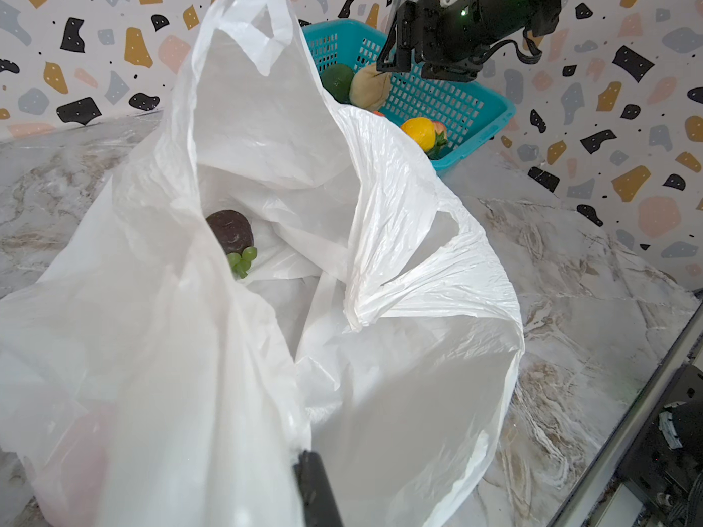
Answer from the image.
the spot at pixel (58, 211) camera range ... 37.4 centimeters.
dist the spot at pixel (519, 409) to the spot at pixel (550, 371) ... 7.2 centimeters.
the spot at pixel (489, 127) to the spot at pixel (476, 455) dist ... 43.3 centimeters.
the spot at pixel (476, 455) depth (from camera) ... 20.0 centimeters.
